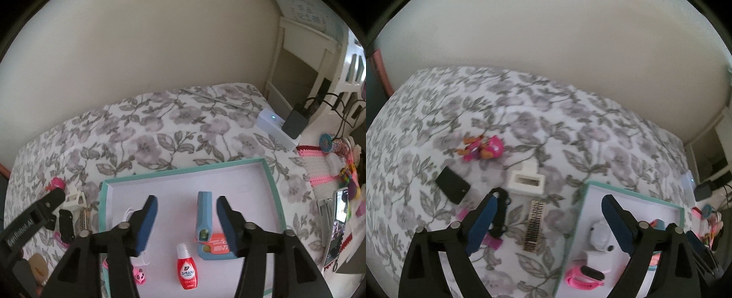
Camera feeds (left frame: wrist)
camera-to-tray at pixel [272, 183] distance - 0.204 metres
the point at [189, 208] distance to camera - 0.218 metres
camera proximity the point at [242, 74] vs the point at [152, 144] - The point at [152, 144]
